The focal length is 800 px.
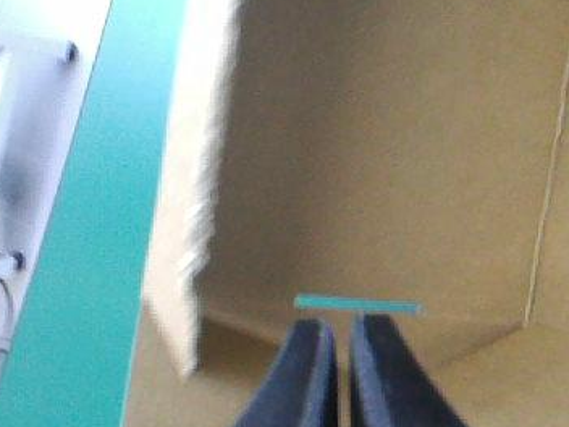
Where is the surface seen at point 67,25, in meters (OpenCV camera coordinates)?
(-0.561, -0.489, 2.089)

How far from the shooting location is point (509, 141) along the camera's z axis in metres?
0.354

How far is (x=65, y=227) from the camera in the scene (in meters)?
0.600

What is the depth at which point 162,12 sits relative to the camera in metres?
0.542

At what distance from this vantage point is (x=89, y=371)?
56.9 cm

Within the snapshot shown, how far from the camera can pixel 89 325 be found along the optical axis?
1.880ft

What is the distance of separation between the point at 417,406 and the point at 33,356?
0.568 metres

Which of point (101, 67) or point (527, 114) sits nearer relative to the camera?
point (527, 114)

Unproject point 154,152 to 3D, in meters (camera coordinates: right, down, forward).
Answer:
(-0.087, -0.041, 0.539)

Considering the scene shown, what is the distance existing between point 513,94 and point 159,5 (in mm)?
282

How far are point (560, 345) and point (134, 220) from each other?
0.304m

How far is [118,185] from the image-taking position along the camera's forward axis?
0.561 meters

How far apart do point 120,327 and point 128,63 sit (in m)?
0.182

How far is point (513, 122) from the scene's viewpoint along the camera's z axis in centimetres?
35.3

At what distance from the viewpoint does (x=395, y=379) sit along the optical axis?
9.7cm

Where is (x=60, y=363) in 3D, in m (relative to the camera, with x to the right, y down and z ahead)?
(-0.159, 0.106, 0.591)

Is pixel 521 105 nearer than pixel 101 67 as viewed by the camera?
Yes

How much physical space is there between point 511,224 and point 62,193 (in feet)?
1.198

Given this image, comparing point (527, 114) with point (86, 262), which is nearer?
point (527, 114)

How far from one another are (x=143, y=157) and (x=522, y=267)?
0.283 meters

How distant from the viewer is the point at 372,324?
0.367 ft
